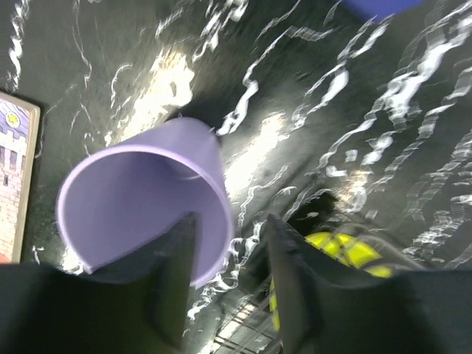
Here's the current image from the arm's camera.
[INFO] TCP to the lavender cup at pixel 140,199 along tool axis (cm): 4.3
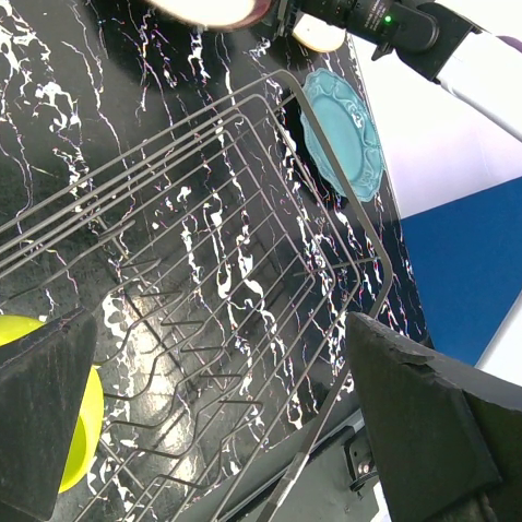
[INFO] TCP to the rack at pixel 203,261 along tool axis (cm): 20.6
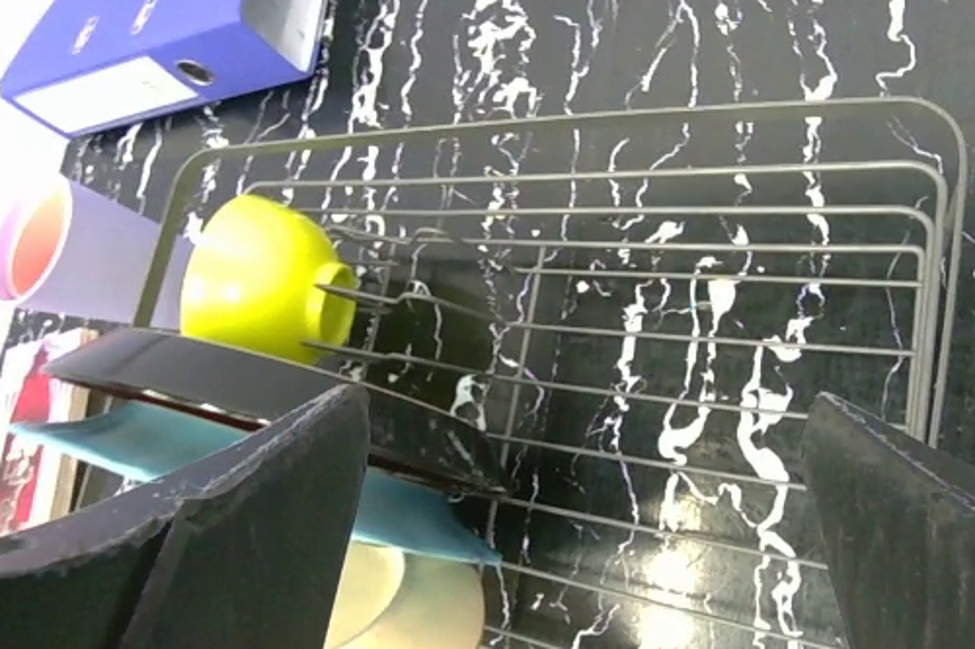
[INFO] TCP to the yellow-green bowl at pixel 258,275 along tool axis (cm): 18.3
